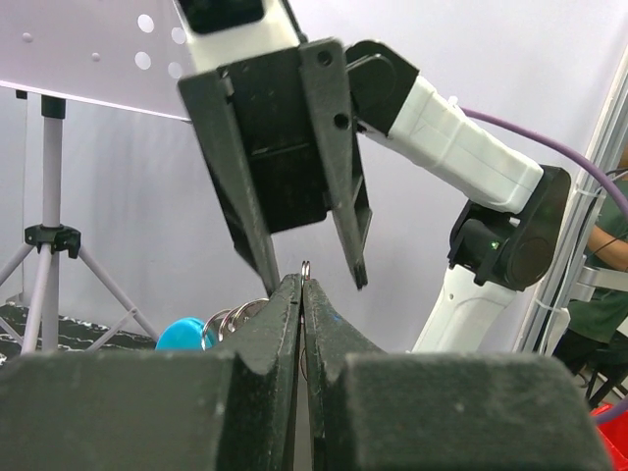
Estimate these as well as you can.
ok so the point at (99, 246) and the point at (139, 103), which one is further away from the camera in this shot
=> the point at (99, 246)
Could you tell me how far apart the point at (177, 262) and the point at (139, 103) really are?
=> 14.2 inches
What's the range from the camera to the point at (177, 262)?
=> 30.0 inches
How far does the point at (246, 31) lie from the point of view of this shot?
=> 8.0 inches
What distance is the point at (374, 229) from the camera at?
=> 28.1 inches
